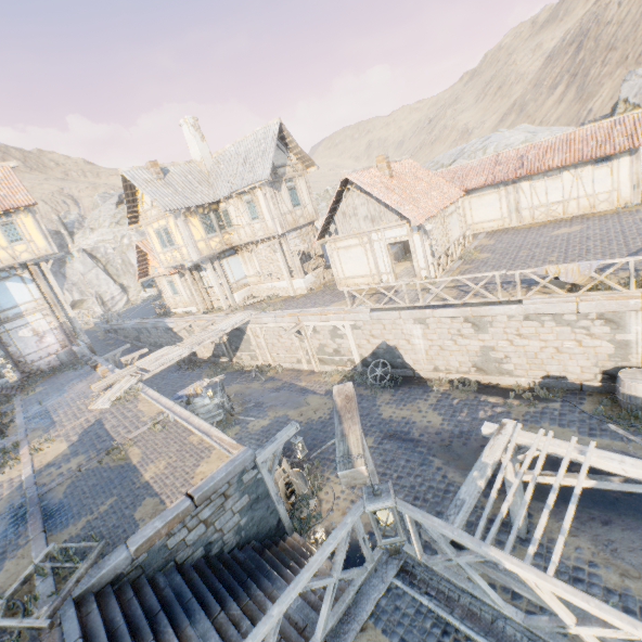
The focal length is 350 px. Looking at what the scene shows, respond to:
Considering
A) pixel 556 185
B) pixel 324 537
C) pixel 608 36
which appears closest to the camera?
pixel 324 537

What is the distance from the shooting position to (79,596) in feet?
21.3

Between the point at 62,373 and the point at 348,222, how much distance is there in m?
19.8

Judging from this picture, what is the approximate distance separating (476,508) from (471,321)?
648 centimetres

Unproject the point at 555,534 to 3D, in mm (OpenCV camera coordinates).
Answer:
(5407, 4900, 7986)

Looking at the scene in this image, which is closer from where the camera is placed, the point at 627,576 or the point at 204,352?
the point at 627,576

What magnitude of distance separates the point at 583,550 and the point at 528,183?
1982 centimetres

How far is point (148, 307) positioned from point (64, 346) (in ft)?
45.6

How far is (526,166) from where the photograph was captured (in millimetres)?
20370

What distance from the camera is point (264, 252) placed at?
22.8m

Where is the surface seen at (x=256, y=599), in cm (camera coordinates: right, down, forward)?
(-133, 573, 722)

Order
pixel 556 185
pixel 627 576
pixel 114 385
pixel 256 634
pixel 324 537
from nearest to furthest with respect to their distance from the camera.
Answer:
1. pixel 256 634
2. pixel 627 576
3. pixel 324 537
4. pixel 114 385
5. pixel 556 185

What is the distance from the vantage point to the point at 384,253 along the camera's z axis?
17.8 m

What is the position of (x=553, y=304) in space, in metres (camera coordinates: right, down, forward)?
(7.52, -0.55, 11.13)

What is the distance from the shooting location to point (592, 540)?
7.64 meters

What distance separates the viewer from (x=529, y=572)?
357 centimetres

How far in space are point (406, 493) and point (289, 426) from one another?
4.00 m

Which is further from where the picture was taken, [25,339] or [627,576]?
[25,339]

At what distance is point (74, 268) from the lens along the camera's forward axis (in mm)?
54170

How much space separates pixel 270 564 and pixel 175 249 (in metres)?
18.7

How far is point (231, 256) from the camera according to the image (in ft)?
78.7

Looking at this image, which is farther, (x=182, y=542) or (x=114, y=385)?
(x=114, y=385)

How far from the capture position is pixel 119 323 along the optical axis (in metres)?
31.9
